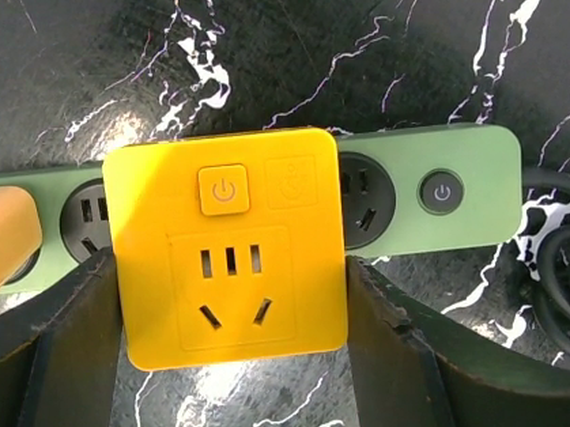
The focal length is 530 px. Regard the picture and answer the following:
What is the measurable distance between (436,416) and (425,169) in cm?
12.9

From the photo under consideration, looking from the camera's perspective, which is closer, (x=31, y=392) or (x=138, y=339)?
(x=31, y=392)

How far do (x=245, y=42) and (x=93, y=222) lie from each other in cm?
9.4

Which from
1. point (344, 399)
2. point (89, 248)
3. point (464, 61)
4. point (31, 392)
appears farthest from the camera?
point (344, 399)

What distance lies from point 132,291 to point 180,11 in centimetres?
12.8

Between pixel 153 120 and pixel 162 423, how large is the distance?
0.138 meters

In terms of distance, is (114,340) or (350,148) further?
(350,148)

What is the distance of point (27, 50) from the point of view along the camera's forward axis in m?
0.209

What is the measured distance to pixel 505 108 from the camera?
227mm

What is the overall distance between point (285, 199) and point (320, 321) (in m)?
0.034

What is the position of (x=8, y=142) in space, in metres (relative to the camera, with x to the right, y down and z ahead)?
(-0.117, -0.030, 0.215)

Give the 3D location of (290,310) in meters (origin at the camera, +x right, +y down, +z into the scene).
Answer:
(0.001, 0.025, 0.140)

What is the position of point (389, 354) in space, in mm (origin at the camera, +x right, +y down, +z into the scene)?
(21, 28, 108)

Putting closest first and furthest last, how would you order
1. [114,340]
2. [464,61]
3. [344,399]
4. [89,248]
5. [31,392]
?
[31,392], [114,340], [89,248], [464,61], [344,399]

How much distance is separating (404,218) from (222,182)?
9.4cm

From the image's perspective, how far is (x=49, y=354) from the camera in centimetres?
8.2

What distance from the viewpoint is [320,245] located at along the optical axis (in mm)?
138

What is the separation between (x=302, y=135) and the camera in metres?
0.134

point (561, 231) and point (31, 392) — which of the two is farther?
point (561, 231)

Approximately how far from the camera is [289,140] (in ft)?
0.438

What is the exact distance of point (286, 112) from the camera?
22.1 centimetres

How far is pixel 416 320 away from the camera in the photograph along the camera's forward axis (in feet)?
0.332

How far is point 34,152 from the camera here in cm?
21.6
